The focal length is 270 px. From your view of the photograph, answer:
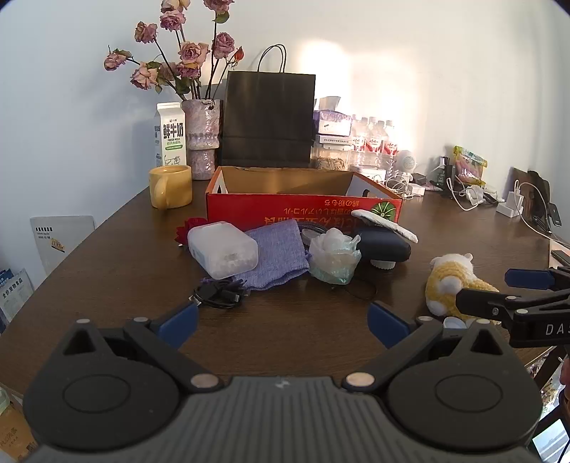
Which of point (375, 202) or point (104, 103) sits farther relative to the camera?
point (104, 103)

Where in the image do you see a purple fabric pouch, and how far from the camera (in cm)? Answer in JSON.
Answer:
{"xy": [278, 255], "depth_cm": 33.2}

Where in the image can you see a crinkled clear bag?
[333,260]

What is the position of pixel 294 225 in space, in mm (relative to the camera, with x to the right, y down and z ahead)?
(16, -18, 382)

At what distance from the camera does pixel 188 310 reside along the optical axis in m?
0.115

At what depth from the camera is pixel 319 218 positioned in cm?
42.5

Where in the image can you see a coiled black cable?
[221,294]

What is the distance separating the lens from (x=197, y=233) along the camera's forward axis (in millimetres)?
327

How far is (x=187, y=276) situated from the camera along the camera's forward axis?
12.38 inches

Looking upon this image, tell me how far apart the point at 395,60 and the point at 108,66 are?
92.5 centimetres

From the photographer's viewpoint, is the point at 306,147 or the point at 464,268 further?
the point at 306,147

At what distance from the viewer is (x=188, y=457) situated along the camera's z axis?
0.110 ft

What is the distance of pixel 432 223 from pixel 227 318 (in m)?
0.510

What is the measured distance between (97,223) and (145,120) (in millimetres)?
458

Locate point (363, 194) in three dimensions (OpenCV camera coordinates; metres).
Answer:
(0.182, -0.097, 0.579)

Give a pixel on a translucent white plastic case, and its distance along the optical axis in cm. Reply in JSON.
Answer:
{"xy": [223, 249], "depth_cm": 29.8}

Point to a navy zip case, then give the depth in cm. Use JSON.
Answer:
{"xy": [385, 244], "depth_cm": 30.6}

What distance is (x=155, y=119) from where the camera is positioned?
0.629m

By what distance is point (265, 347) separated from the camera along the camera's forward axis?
225mm

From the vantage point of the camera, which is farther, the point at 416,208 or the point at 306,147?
the point at 306,147

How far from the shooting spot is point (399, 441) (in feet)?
0.121

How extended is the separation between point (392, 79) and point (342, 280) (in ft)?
2.740
